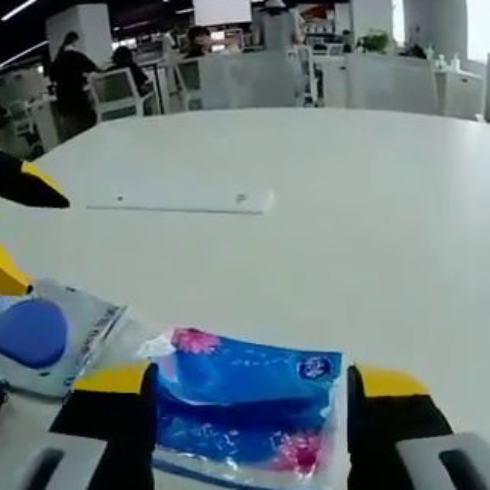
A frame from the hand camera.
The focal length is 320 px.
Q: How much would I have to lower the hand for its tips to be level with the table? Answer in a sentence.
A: To bring its tips level with the table, the hand must descend 3.6in.
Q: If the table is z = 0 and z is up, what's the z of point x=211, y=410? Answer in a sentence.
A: Relative to the table, the height of point x=211, y=410 is 0.9in.
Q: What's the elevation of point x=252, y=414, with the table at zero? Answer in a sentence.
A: Relative to the table, the height of point x=252, y=414 is 0.8in.
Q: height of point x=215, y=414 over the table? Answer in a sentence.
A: Measured up from the table, point x=215, y=414 is at 0.7in.
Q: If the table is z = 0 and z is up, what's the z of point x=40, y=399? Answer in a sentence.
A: Relative to the table, the height of point x=40, y=399 is 0.0in.
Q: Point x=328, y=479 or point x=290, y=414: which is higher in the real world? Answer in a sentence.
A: Of point x=328, y=479 and point x=290, y=414, point x=290, y=414 is higher.
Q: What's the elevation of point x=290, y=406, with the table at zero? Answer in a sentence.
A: Measured up from the table, point x=290, y=406 is at 1.2in.
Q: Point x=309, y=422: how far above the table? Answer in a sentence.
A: Relative to the table, the height of point x=309, y=422 is 0.7in.
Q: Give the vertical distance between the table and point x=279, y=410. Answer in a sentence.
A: Relative to the table, the height of point x=279, y=410 is 1.0in.
